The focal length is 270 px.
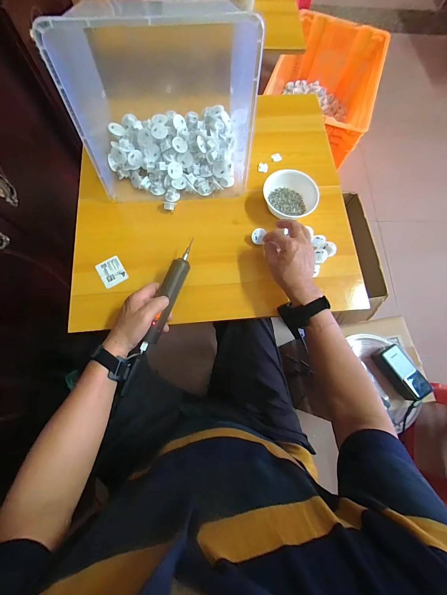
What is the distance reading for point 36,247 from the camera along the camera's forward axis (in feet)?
2.155

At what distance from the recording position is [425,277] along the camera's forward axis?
4.345 ft

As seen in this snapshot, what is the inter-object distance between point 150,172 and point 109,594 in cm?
62.5

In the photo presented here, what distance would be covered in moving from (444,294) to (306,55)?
121.7cm

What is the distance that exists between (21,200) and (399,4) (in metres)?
2.323

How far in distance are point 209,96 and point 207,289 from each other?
0.401m

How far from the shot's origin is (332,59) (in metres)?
1.136

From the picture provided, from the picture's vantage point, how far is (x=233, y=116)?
568 millimetres

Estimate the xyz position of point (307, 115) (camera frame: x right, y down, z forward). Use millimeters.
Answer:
(206, -449, 659)

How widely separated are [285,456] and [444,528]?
0.710 ft

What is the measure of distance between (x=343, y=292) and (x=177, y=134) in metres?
0.465

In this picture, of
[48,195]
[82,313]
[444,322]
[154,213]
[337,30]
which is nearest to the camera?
[82,313]

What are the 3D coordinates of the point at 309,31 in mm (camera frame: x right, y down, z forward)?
(339, -1055, 1060)

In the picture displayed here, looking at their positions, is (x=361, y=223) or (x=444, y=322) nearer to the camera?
(x=361, y=223)

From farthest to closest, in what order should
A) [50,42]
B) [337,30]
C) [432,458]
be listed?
[337,30], [432,458], [50,42]

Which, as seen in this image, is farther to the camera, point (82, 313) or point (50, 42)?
point (82, 313)

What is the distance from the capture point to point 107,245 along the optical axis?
568 mm

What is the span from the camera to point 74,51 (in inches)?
16.38

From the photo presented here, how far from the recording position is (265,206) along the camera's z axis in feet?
1.921

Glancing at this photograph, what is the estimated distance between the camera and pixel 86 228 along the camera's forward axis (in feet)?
1.868

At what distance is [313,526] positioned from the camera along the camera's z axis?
0.743 ft

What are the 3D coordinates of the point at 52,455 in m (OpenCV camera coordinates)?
(-0.225, 0.207, 0.351)
